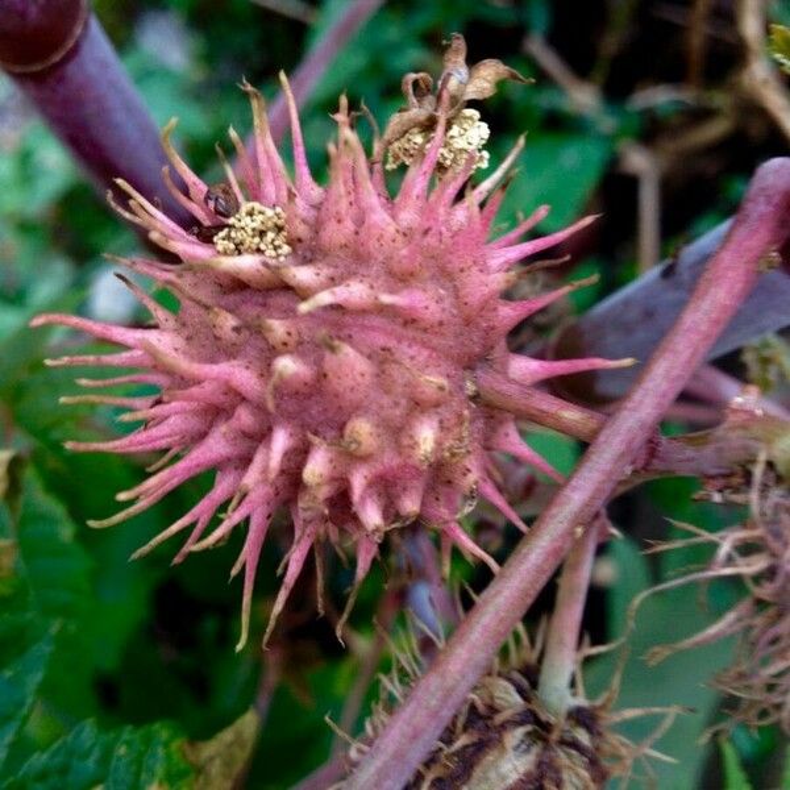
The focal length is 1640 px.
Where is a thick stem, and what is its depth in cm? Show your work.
Position in the image: (569, 622)
Edges: (548, 709), (595, 519)
Apparent span = √((595 - 548)² + (709 - 519)²) = 196 px
Real span ≈ 1.1 cm
Depth = focal length · real span / apparent span = 1640 · 1.1 / 196 = 9.2 cm
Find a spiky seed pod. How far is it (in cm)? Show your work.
Position in the image: (325, 346)
Edges: (144, 552), (499, 74)
Apparent span = √((499 - 144)² + (552 - 74)²) = 595 px
Real span ≈ 3.1 cm
Depth = focal length · real span / apparent span = 1640 · 3.1 / 595 = 8.5 cm
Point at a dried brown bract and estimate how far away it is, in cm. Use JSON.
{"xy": [443, 100], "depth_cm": 8.9}
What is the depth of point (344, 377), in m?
0.082
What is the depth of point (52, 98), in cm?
10.4
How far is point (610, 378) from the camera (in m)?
0.110
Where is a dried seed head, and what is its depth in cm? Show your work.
Position in the image: (508, 734)
Edges: (369, 718), (648, 749)
Apparent span = √((648 - 369)² + (749 - 718)²) = 281 px
Real span ≈ 1.6 cm
Depth = focal length · real span / apparent span = 1640 · 1.6 / 281 = 9.3 cm
